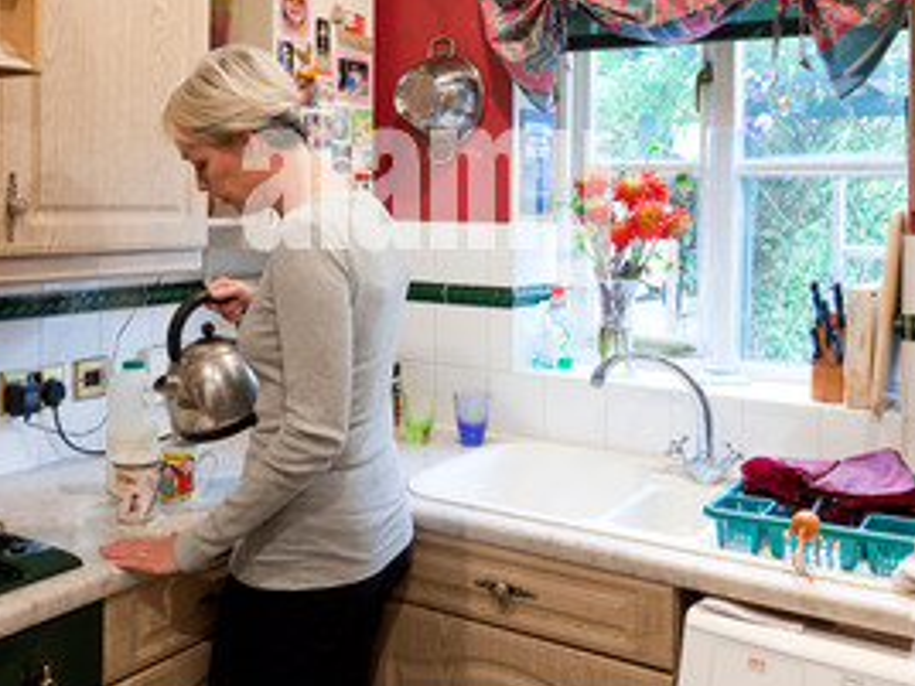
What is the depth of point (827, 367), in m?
2.156
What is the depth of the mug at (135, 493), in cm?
178.4
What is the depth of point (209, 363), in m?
1.667
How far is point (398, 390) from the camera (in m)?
2.602
